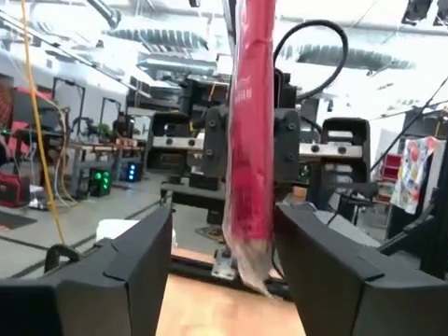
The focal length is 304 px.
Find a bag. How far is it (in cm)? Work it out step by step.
Position in the image: (254, 140)
Endpoints: (228, 148), (274, 148)
Size in pixels = 274 − 228 = 46 px
Actual size ≈ 1.6 cm
Depth = focal length × actual size ÷ size in pixels = 304 × 1.6 ÷ 46 = 10.6 cm
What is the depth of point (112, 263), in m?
0.066
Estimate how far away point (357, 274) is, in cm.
6.0
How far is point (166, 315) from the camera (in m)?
0.531
